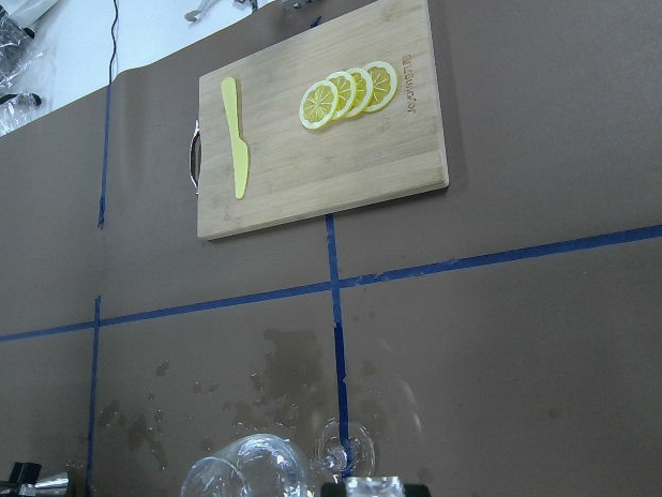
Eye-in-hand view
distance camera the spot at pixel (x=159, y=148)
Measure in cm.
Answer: About 73.8 centimeters
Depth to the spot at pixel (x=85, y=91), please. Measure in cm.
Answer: About 104.5 centimeters
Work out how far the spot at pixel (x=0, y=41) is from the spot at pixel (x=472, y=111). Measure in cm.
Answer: About 115.6 centimeters
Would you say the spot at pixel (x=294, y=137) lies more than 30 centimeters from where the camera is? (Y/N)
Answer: Y
